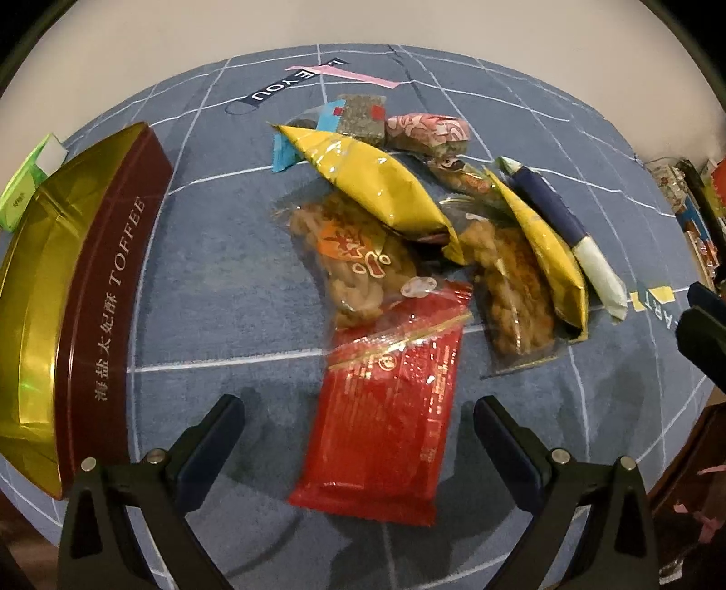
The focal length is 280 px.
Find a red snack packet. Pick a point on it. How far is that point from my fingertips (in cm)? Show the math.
Where the fingertips would meet: at (357, 385), depth ~ 13.1 cm
Red snack packet: at (386, 396), depth ~ 10.5 cm
Ahead = object depth - fingertip depth = 10.5 - 13.1 = -2.6 cm
Right of the fingertips ~ 1.1 cm
Down from the fingertips ~ -0.2 cm
Total distance = sqrt(ahead**2 + right**2 + down**2) = sqrt((-2.6)**2 + 1.1**2 + (-0.2)**2) = 2.8 cm
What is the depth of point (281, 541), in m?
0.092
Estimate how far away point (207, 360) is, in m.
0.119
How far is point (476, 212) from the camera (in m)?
0.135
